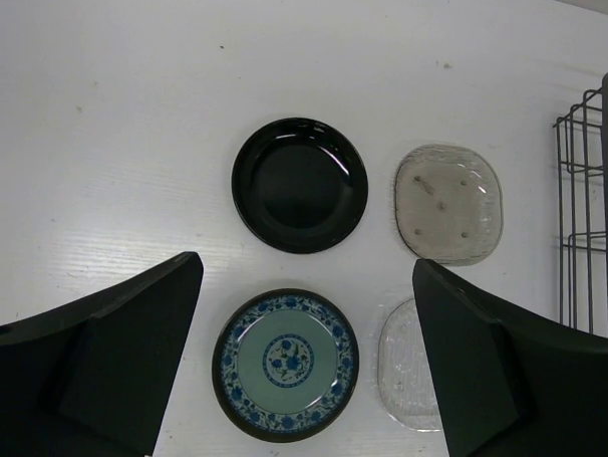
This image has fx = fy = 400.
Would rotating the camera to the left push the dish rack at x=607, y=173 further from the centre of view?
(A) yes
(B) no
Answer:
A
If the goal is to get the dish rack at x=607, y=173 farther from the photo's vertical midline, should I tap its right or left side?
(A) right
(B) left
Answer:
B
